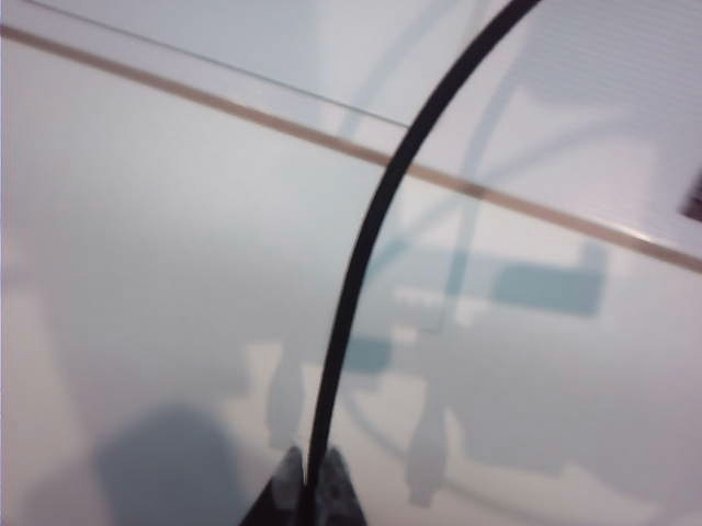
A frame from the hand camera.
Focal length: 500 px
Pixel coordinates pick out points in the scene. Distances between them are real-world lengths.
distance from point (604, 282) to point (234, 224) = 0.100 m
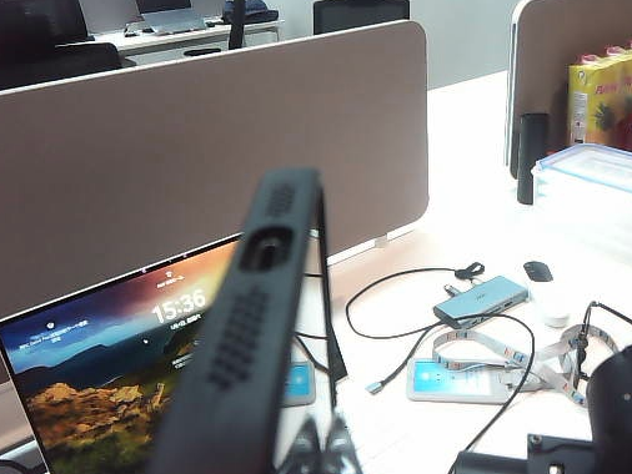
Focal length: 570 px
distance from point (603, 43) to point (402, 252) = 0.576 m
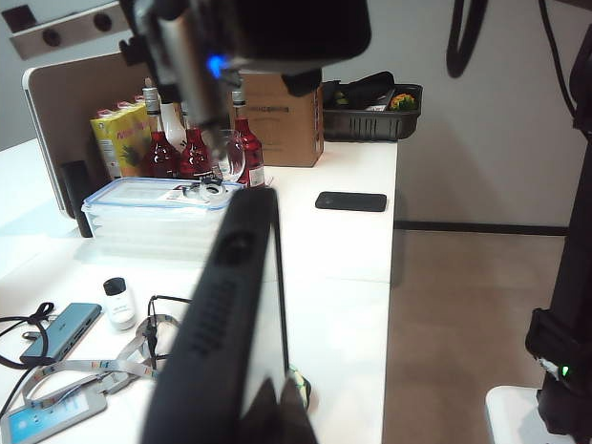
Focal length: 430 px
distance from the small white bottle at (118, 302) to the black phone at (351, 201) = 0.549 m
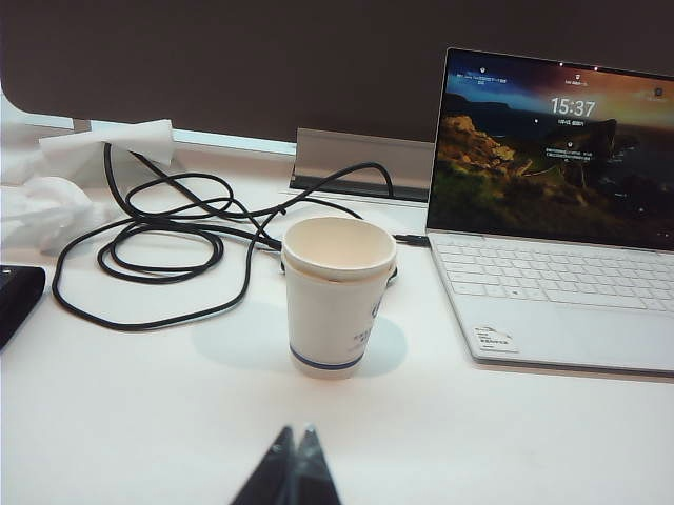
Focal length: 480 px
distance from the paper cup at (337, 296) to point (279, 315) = 0.114 m
